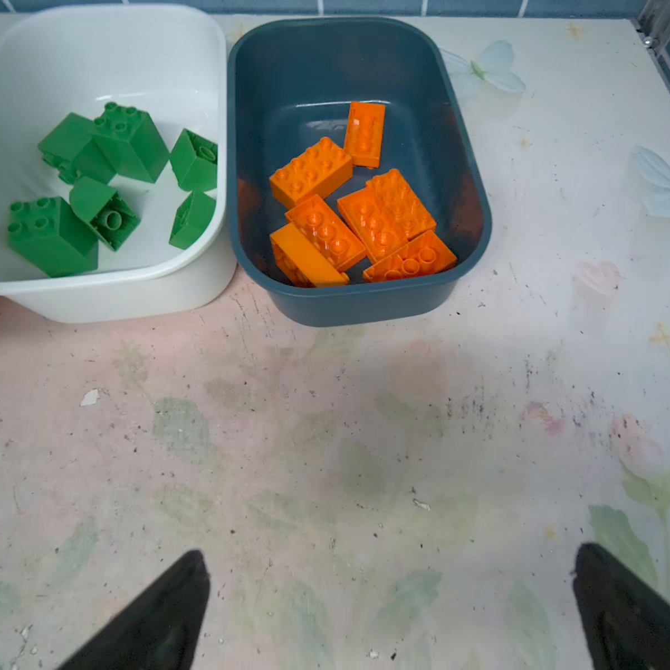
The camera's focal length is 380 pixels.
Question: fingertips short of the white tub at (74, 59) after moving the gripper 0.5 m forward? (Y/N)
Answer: N

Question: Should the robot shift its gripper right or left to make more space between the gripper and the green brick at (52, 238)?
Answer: right

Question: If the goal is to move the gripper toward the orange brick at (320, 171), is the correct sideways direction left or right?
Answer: left

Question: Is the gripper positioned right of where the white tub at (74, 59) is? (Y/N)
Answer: Y

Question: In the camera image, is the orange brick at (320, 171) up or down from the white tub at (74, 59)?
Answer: down

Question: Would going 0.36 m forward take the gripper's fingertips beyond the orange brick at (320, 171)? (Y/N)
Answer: Y

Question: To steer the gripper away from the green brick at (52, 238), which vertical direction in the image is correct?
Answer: down

